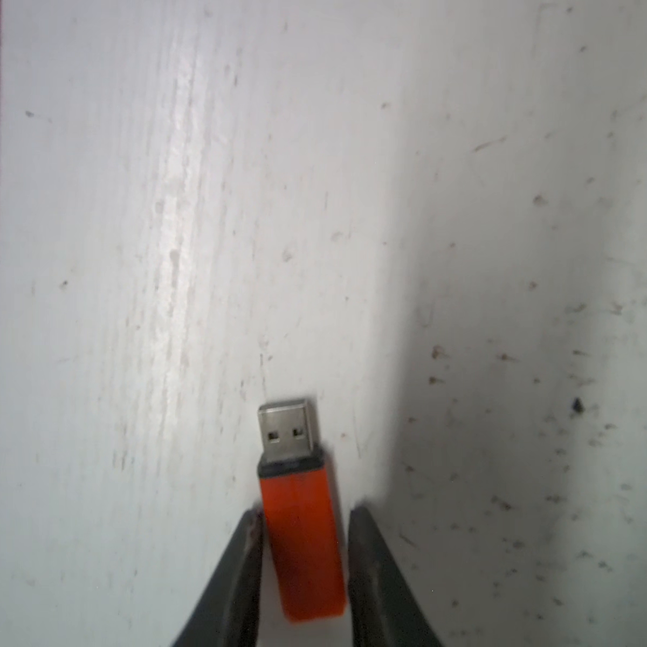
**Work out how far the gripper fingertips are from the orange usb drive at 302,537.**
roughly 0.2 inches

